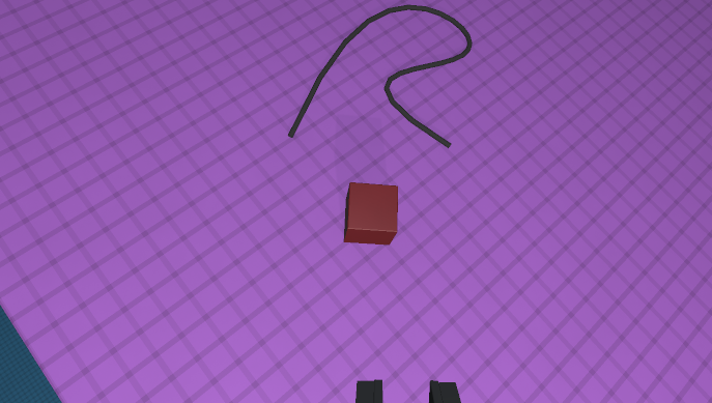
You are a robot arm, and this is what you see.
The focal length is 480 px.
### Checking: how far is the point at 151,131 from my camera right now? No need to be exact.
40 centimetres.

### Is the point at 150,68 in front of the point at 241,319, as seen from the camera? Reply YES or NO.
NO.

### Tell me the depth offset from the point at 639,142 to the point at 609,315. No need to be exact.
-6 centimetres.

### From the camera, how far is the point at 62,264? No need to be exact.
35 centimetres.

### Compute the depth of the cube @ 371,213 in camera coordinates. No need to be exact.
35 centimetres.

